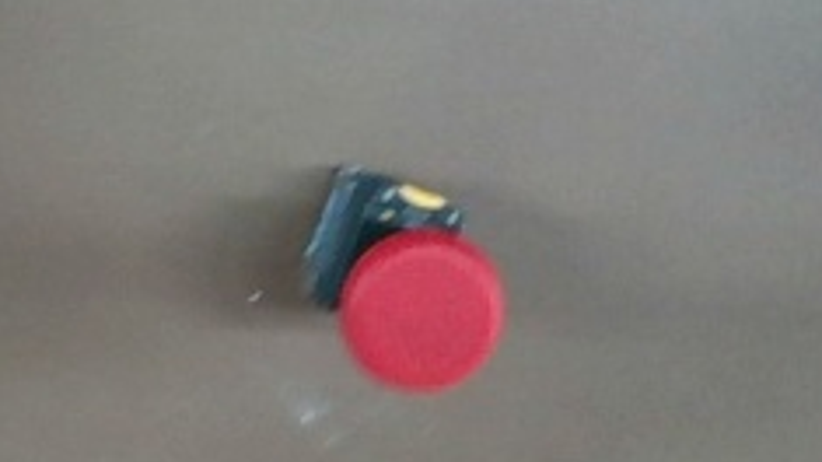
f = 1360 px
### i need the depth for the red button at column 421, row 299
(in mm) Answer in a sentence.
Relative to the camera, the red button at column 421, row 299 sits at a depth of 313 mm.

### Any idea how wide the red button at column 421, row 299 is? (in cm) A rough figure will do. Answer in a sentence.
The width of the red button at column 421, row 299 is 4 cm.

